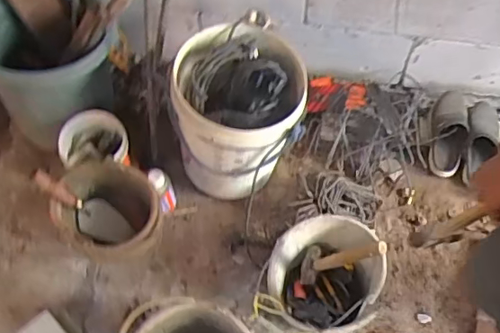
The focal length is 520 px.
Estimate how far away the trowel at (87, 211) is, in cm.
127.9
